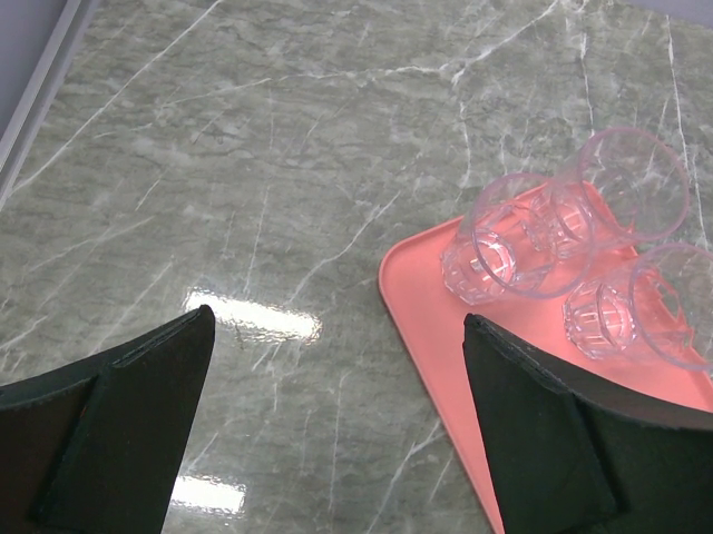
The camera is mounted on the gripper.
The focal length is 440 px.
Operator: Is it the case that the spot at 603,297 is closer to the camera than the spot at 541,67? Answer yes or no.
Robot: Yes.
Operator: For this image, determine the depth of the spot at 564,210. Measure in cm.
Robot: 38.2 cm.
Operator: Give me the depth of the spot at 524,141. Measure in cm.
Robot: 40.0 cm.
